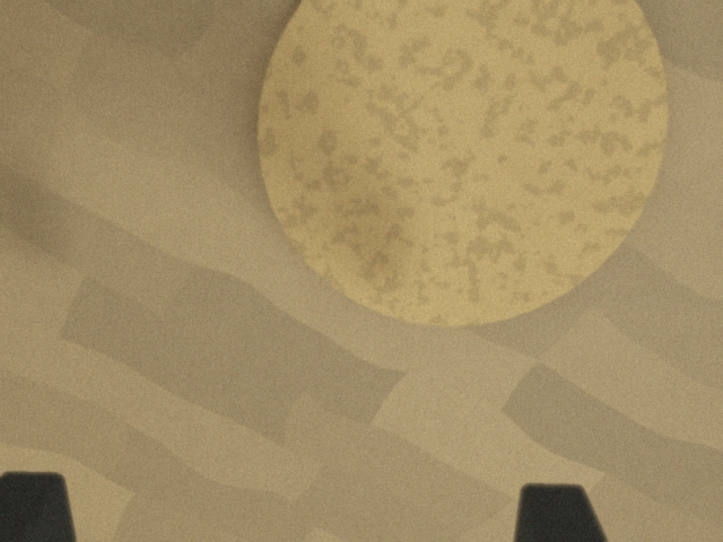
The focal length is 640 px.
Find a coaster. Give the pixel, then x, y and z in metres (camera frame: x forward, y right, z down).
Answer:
(461, 147), at (0.145, 0.023, -0.028)

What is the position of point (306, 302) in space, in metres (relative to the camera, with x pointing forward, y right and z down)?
(0.165, -0.014, 0.008)

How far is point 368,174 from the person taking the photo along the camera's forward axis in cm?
14.8

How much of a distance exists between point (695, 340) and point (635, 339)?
1.5cm

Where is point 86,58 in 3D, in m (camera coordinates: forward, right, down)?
(0.144, -0.062, -0.048)

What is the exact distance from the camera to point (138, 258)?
0.16 m

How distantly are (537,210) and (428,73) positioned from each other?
0.134ft

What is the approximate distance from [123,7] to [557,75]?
0.10 metres

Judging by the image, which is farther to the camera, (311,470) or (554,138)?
(311,470)

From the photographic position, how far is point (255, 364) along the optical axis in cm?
17.3

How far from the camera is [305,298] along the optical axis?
16.5 cm

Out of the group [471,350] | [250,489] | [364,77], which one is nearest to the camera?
[364,77]

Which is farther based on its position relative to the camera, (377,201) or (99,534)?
(99,534)

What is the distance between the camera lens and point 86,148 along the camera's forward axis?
0.498 feet

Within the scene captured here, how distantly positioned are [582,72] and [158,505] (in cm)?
16.7

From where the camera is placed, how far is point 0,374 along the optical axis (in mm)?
177

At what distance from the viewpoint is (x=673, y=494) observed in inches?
7.28

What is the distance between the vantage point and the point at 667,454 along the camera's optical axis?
0.18 m
